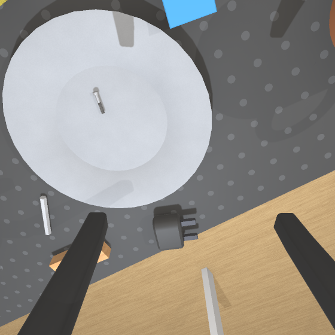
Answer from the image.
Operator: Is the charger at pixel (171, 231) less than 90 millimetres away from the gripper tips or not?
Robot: no
